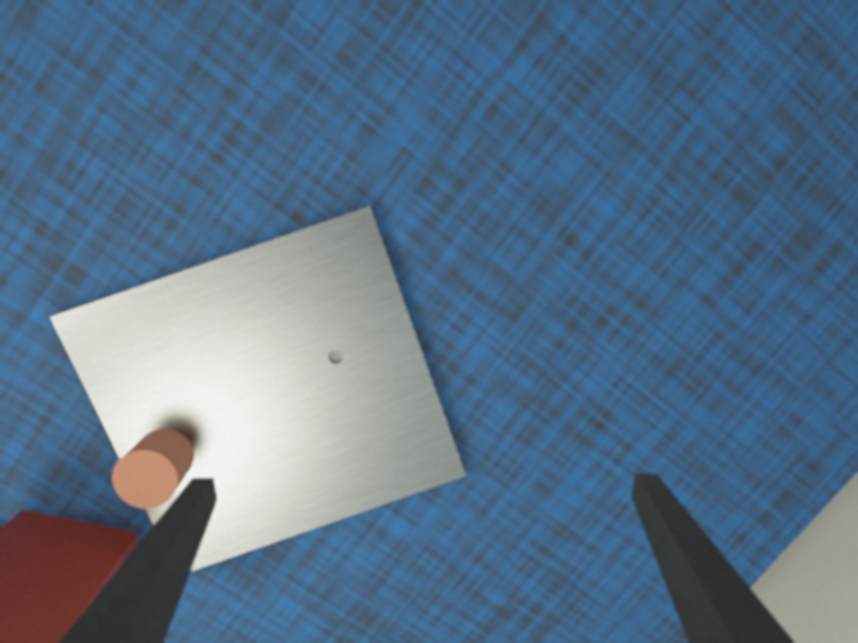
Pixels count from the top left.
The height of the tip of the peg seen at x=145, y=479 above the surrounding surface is 0.032 metres.
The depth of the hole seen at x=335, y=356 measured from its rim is 0.005 metres.
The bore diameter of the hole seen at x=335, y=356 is 0.009 metres.
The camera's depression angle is 77°.
